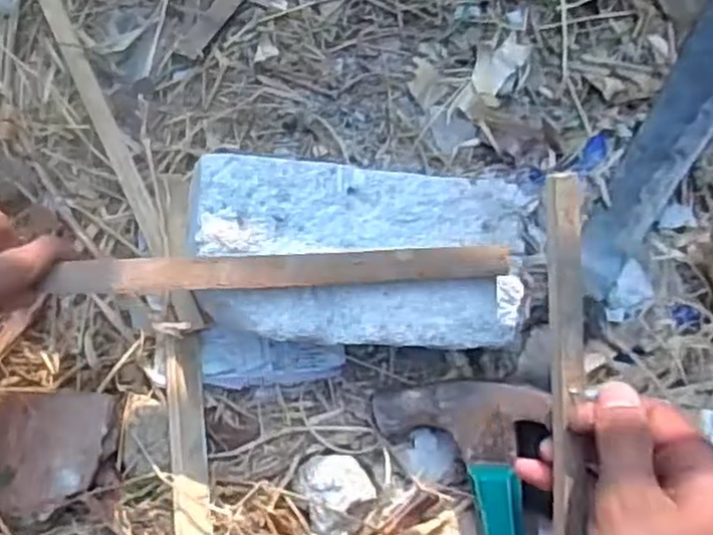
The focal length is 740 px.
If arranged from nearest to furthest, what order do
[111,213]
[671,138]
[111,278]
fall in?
[111,278], [111,213], [671,138]

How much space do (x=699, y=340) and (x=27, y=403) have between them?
0.412m

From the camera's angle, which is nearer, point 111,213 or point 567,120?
point 111,213

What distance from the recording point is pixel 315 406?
0.480 metres

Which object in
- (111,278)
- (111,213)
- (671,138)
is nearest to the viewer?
(111,278)

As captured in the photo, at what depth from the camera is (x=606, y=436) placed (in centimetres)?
35.9

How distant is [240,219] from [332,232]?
0.053 metres

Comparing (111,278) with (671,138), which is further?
(671,138)

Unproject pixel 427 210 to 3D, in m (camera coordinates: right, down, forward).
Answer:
(0.038, -0.034, 0.438)

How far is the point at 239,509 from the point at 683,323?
30.2cm

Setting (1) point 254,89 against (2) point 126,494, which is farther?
(1) point 254,89

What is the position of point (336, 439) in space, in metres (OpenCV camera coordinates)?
(-0.015, 0.106, 0.478)

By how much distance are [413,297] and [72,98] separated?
24.6 centimetres

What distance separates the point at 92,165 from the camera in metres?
0.451

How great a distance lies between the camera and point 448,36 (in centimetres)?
51.4

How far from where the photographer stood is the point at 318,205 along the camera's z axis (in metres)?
0.416

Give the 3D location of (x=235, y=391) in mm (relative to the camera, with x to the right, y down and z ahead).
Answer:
(-78, 78, 468)

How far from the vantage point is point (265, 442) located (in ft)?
1.538

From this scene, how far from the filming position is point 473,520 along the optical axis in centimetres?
47.3

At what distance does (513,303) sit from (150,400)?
223 millimetres

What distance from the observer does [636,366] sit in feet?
1.662

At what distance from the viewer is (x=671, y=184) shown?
526 mm

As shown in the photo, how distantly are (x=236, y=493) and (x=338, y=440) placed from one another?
2.82 inches
